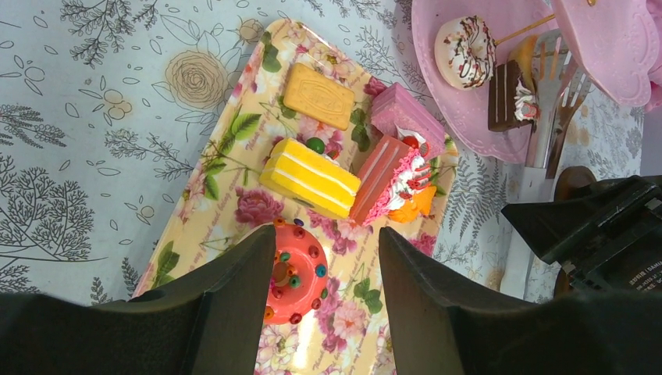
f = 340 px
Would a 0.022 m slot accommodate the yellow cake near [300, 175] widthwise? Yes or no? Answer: No
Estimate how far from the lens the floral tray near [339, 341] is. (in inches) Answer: About 10.6 in from the camera.
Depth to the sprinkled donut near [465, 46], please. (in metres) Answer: Close to 0.307 m.
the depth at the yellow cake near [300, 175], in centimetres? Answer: 22.4 cm, roughly.
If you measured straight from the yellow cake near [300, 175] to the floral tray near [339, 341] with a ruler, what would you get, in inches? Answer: About 5.6 in.
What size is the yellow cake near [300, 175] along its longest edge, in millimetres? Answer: It comes to about 66 mm.
